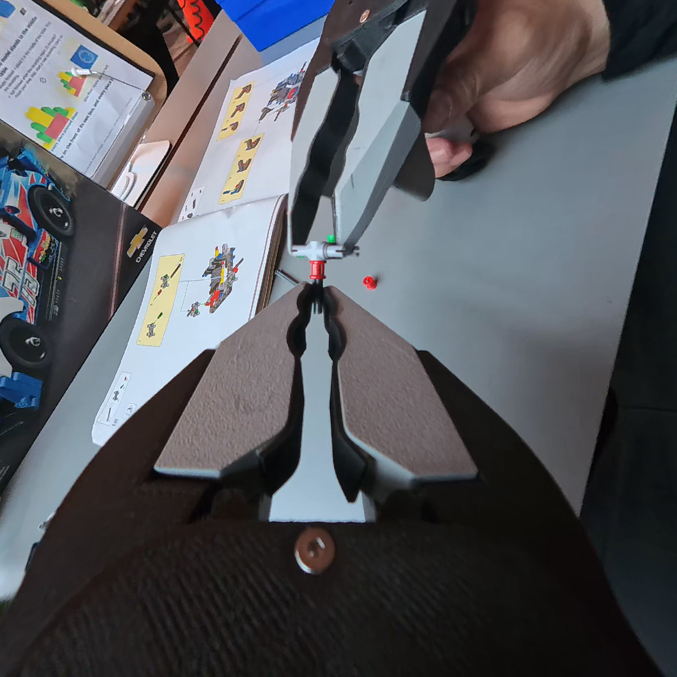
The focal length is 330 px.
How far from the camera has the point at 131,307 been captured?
1.308ft

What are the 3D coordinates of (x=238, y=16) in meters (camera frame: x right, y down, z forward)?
(-0.142, -0.457, 0.435)

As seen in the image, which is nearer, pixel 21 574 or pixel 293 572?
pixel 293 572

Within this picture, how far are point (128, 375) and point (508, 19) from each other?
411 millimetres

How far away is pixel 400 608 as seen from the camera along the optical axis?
47mm

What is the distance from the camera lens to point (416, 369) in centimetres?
9.1

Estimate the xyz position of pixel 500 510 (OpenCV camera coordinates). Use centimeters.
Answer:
(2.8, 3.0, 6.2)

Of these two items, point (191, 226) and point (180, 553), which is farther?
point (191, 226)

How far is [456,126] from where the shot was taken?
0.20 metres

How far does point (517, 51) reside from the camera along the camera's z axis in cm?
16.5

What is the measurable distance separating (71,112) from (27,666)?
1.976ft

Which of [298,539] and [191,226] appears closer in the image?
[298,539]

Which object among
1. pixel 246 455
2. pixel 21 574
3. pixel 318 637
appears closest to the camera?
pixel 318 637

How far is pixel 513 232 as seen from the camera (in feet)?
0.68

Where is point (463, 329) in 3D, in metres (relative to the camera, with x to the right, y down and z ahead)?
(0.074, -0.006, 0.202)

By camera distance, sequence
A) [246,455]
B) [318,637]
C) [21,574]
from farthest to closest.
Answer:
[21,574], [246,455], [318,637]

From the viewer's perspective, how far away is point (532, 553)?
0.188 ft

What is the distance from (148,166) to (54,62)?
16.2cm

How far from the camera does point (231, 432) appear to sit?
0.07 meters

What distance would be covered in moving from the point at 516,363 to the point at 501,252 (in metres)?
0.07

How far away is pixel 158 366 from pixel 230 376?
0.940 ft

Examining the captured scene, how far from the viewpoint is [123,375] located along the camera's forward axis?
0.35 metres

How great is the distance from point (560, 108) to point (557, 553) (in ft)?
0.89
